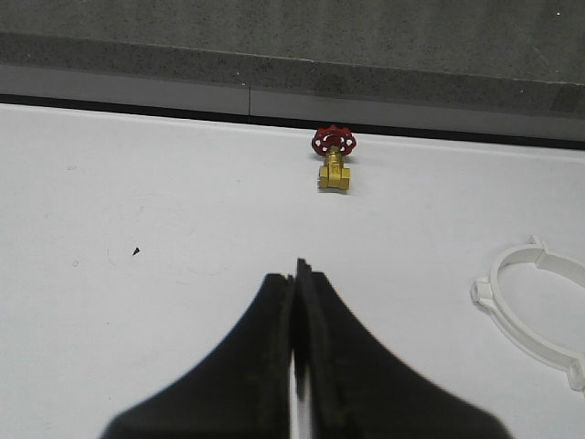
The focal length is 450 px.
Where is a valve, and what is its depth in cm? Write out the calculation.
Location: (334, 142)
Edges: (330, 186), (335, 126)
Span in pixels = sqrt((335 - 330)^2 + (186 - 126)^2) = 60 px
Real span ≈ 7.2 cm
Distance from the camera = focal length * real span / span in pixels = 450 * 7.2 / 60 = 54.0 cm
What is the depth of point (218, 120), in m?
0.60
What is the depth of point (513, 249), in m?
0.43
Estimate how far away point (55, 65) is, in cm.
55.0
